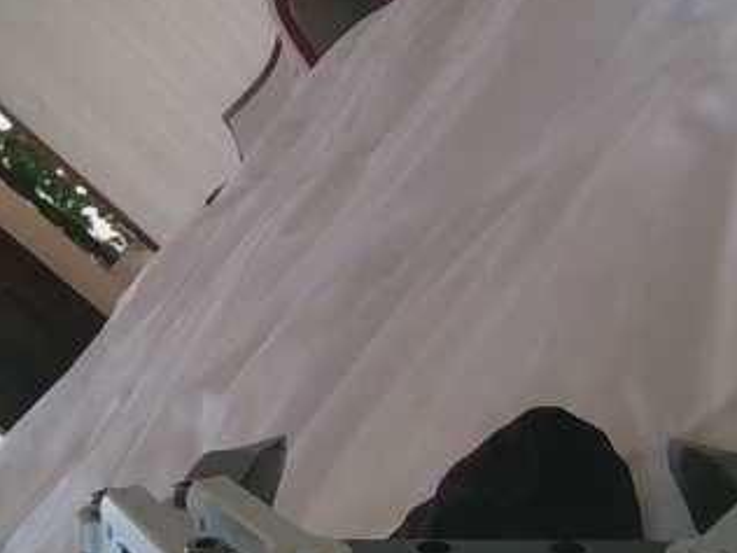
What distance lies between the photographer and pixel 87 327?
17.085 feet

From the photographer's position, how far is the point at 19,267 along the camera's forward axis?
5.12 m

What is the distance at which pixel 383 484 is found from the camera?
0.989 ft

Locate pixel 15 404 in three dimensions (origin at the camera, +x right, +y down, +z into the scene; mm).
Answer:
(-1782, 649, 4783)

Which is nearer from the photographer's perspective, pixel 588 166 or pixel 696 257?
pixel 696 257

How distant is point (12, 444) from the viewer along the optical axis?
0.89 m

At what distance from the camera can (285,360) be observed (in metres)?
0.46

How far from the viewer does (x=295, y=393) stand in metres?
0.42

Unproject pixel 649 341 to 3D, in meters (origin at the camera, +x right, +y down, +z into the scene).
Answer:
(0.076, 0.018, 0.241)

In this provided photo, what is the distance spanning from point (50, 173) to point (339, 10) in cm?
314.4

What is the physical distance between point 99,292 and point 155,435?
5.12 metres

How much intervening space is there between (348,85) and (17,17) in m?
3.68

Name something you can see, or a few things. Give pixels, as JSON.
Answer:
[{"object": "black clothes", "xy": [544, 477]}]

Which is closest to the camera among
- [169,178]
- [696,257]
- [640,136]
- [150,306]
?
[696,257]

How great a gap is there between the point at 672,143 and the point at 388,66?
2.012 ft

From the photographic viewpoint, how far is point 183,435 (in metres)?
0.49

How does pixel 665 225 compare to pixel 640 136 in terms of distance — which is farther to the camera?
pixel 640 136

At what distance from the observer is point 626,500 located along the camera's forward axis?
201 mm
